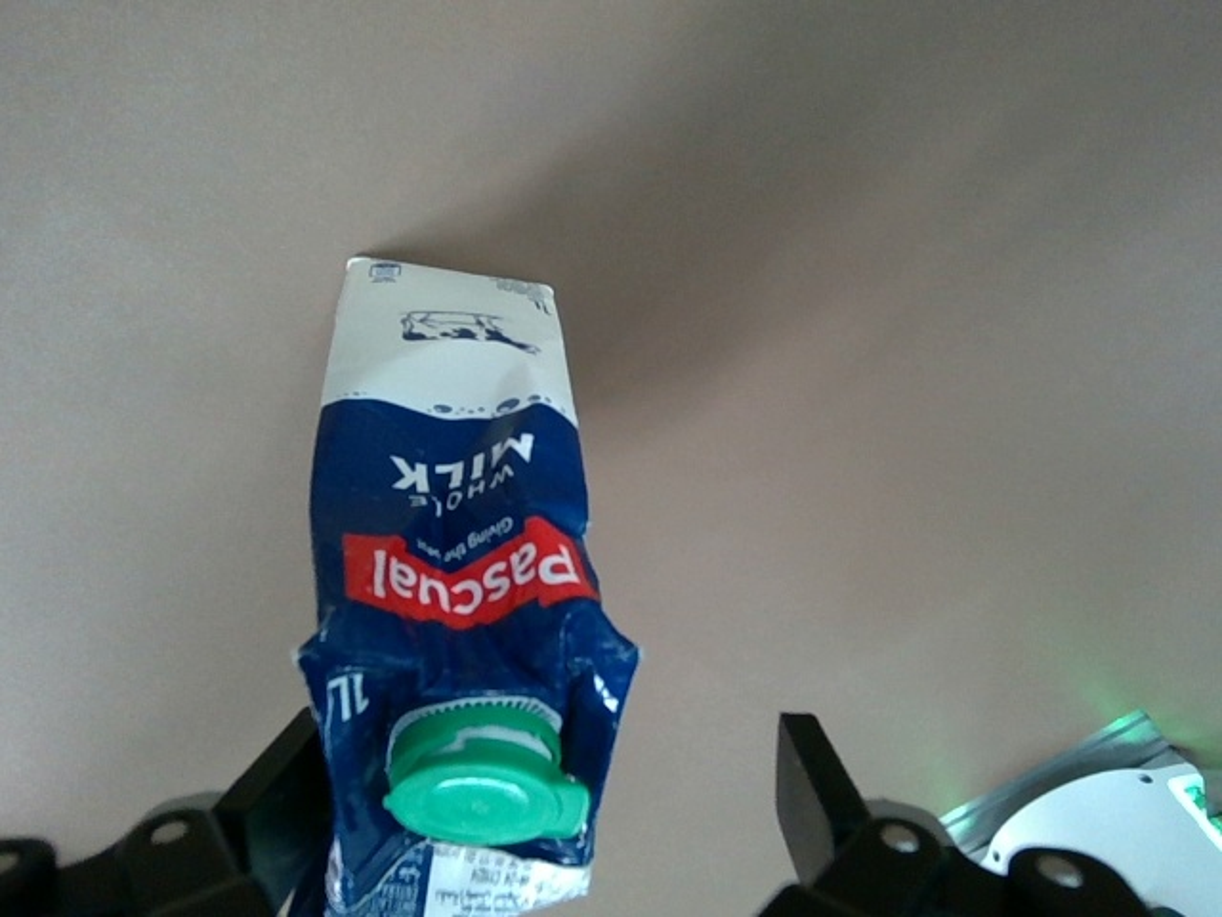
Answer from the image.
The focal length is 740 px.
Measure the width of the green cap from the image. In millimetres, please. A rough figure will do.
29
